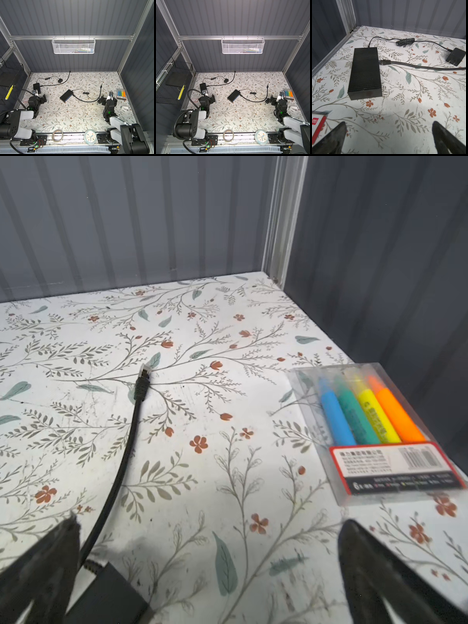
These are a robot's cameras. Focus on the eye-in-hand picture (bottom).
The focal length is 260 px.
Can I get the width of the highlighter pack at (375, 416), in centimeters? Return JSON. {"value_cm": 9.8}
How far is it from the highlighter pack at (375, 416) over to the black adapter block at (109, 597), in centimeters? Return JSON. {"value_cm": 24.2}
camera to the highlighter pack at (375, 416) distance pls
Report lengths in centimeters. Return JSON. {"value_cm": 24.0}
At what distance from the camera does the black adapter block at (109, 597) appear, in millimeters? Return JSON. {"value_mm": 145}
